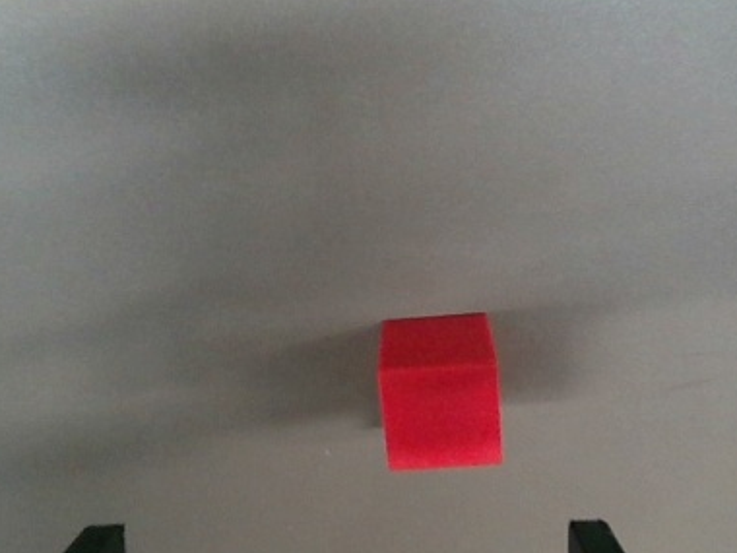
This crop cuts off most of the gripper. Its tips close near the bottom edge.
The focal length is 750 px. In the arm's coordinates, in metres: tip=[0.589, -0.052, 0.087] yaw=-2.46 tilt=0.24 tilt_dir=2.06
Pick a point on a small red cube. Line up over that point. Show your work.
Small red cube: at (443, 392)
Spot straight below the gripper: (375, 342)
Offset right in the image ~ 0.022 m
Offset up in the image ~ -0.001 m
Image right, in the arm's axes = (cos(yaw), sin(yaw)) = (cos(-2.46), sin(-2.46)) = (-0.777, -0.630)
Image up, in the arm's axes = (-sin(yaw), cos(yaw)) = (0.630, -0.777)
Move = offset right * image right + offset up * image up = 0.022 * (-0.777, -0.630) + (-0.001) * (0.630, -0.777) = (-0.018, -0.013) m
New position = tip + move = (0.589, -0.052) + (-0.018, -0.013) = (0.571, -0.065) m
Distance to move = sqrt((-0.018)**2 + (-0.013)**2) = 0.022 m
Lined up already (within 0.02 m)? 0.022 >= 0.02, so no
